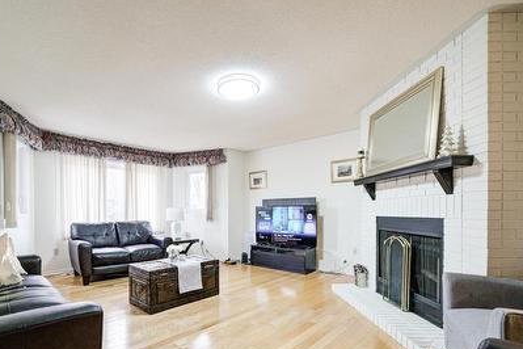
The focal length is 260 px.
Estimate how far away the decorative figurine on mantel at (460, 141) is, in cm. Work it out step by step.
Edge pixels: (460, 125), (461, 154)
Real size ~ 21.3 cm
Size in pixels = sqrt((461 - 460)**2 + (154 - 125)**2) = 29 px
Distance from the camera = focal length * real size / size in pixels = 260 * 21.3 / 29 = 191.0 cm
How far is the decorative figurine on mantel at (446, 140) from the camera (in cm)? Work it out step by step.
Edge pixels: (447, 125), (446, 156)
Real size ~ 22.7 cm
Size in pixels = sqrt((447 - 446)**2 + (156 - 125)**2) = 31 px
Distance from the camera = focal length * real size / size in pixels = 260 * 22.7 / 31 = 190.4 cm
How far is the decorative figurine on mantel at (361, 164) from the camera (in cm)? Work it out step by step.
Edge pixels: (361, 149), (361, 177)
Real size ~ 34.1 cm
Size in pixels = 177 - 149 = 28 px
Distance from the camera = focal length * real size / size in pixels = 260 * 34.1 / 28 = 316.6 cm
